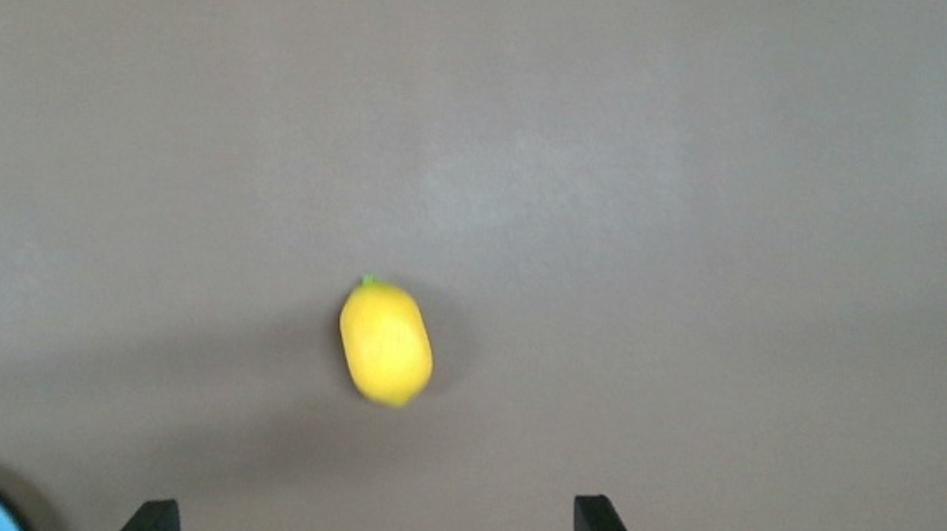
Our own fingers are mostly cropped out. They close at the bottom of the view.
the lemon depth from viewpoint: 43.6 centimeters.
